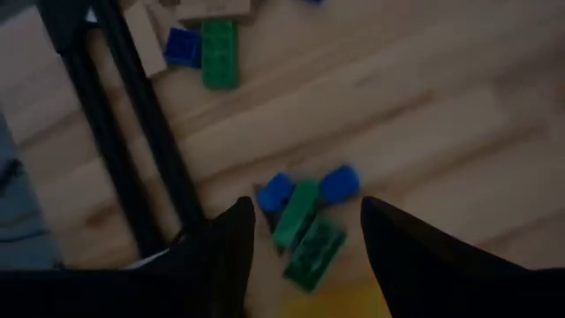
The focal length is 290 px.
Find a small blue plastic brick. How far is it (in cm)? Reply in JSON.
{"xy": [183, 49], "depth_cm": 28.3}
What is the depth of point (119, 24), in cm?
29.6
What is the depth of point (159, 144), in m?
0.300
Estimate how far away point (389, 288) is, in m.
0.085
